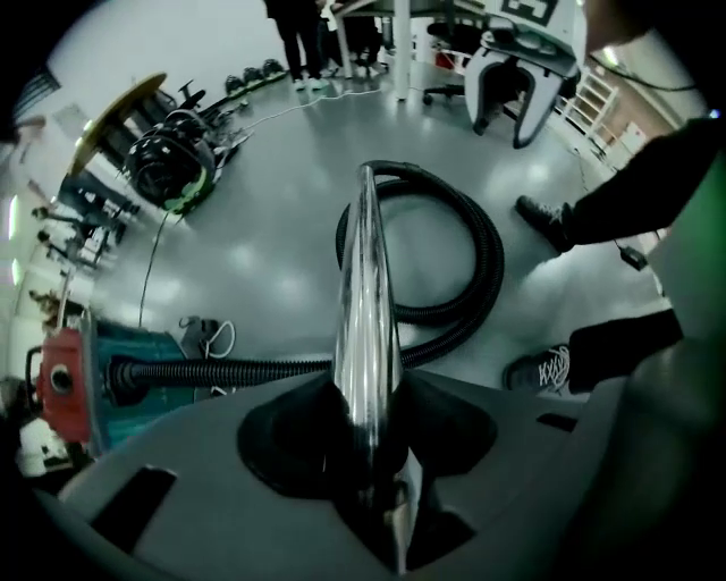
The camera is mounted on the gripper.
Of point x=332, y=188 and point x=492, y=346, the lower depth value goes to point x=492, y=346.
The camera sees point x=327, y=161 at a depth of 582 mm.
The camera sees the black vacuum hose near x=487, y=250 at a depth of 402 mm.
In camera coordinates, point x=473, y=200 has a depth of 481 mm.
